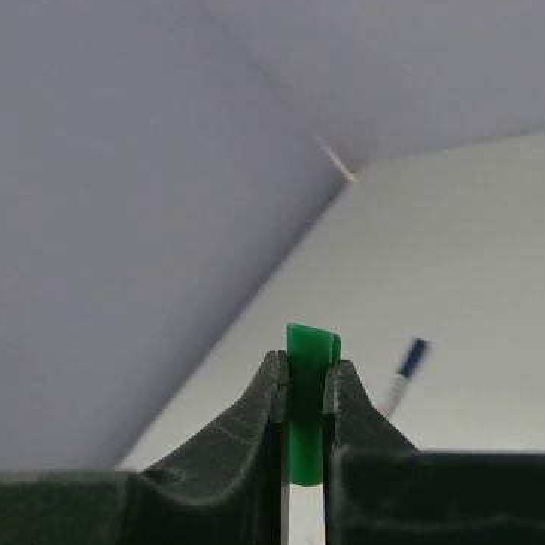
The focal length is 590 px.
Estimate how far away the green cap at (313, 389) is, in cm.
14.2
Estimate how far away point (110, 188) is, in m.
0.788
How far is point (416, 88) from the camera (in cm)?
76.6
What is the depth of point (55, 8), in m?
0.732
